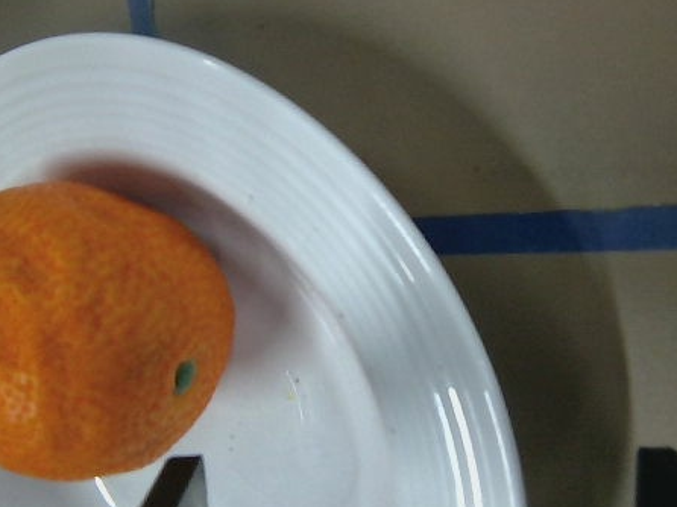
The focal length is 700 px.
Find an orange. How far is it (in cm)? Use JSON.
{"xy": [66, 327], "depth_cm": 14.8}
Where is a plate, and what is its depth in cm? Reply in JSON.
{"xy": [352, 436], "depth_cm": 18.4}
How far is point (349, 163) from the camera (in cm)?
14.5
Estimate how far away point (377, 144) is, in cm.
17.8
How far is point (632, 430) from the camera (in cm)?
16.0
